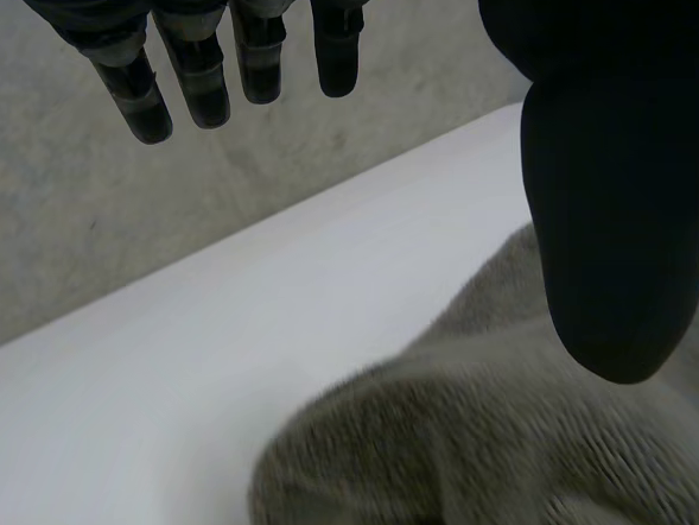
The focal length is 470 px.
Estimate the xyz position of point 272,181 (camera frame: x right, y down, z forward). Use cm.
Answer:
(-12.9, -13.6, 78.4)

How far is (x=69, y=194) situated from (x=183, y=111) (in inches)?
7.71

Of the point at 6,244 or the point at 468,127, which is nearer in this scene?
the point at 6,244

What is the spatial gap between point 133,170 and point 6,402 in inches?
13.18

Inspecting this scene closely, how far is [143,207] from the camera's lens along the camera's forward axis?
0.69m

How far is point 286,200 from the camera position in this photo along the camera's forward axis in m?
0.80

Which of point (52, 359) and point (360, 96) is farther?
point (360, 96)

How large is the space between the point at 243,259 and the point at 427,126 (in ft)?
1.60

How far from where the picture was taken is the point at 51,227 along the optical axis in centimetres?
63.3

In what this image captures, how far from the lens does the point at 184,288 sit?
0.63m

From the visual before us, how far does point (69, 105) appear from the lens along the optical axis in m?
0.62

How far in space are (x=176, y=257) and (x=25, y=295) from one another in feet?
0.66

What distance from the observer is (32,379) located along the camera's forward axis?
55.7cm

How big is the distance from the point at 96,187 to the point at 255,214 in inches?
9.27

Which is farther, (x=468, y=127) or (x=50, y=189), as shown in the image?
(x=468, y=127)

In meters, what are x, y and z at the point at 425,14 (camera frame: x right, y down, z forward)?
(0.142, -0.462, 0.872)

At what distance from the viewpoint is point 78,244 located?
0.65m

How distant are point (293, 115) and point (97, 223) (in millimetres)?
346

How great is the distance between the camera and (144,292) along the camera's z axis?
0.66 m

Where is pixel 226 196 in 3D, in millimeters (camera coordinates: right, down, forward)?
(-197, -105, 749)

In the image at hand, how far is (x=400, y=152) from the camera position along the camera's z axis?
2.961 ft
